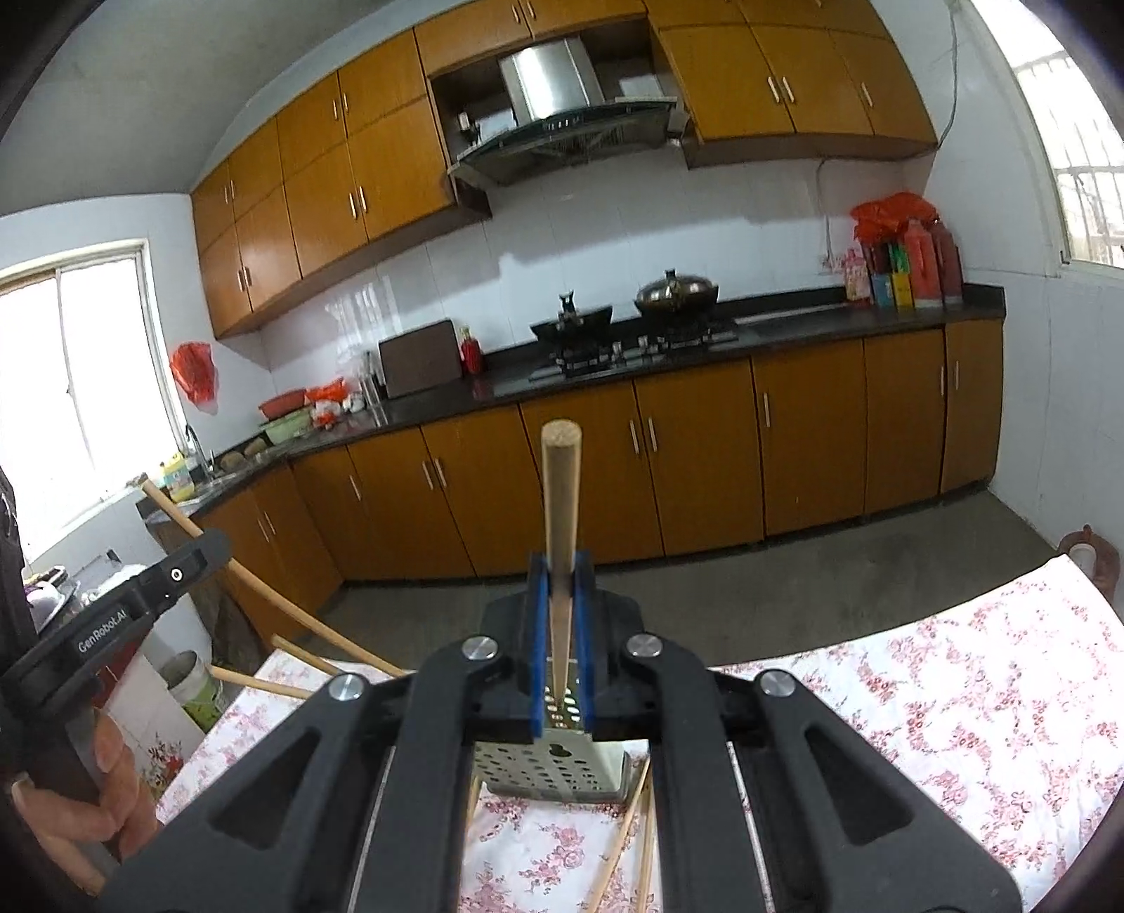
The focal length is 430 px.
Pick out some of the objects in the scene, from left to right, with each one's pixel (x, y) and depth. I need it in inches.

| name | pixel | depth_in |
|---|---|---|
| wooden cabinet | [255, 170] | 52.7 |
| wooden cabinet | [325, 214] | 55.2 |
| wooden cabinet | [398, 163] | 50.5 |
| wooden cabinet | [416, 536] | 65.4 |
| wooden cabinet | [483, 463] | 58.3 |
| range hood | [563, 117] | 42.6 |
| wooden cabinet | [618, 521] | 58.3 |
| wooden cabinet | [700, 425] | 51.2 |
| wooden cabinet | [811, 408] | 47.4 |
| wooden cabinet | [905, 373] | 42.6 |

